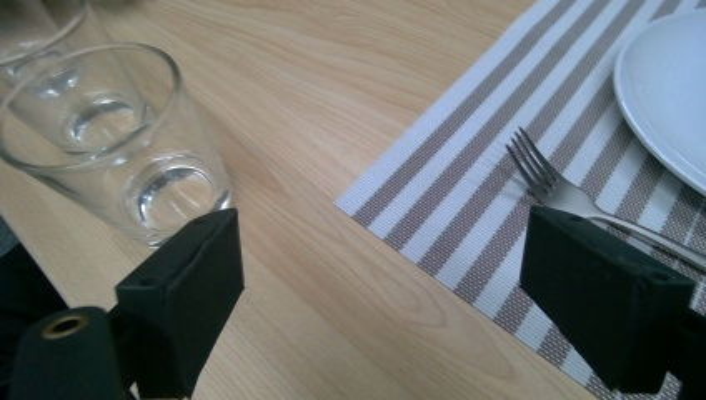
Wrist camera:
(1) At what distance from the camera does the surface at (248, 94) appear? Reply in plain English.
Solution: Approximately 10.6 inches.
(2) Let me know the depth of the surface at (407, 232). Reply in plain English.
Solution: Around 8.0 inches.
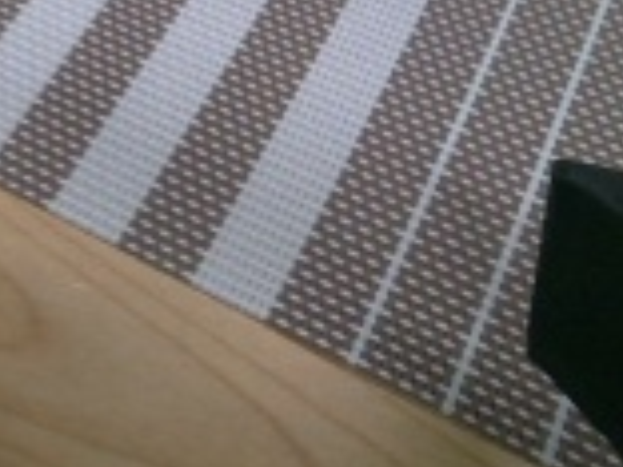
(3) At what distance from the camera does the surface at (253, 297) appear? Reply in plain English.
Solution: Approximately 4.8 inches.
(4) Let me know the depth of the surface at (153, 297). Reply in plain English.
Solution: Around 4.7 inches.
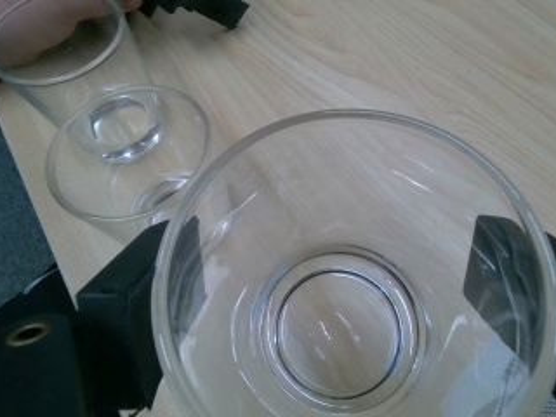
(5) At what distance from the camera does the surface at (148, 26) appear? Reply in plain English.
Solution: Approximately 13.1 inches.
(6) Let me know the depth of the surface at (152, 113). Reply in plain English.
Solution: Around 11.1 inches.
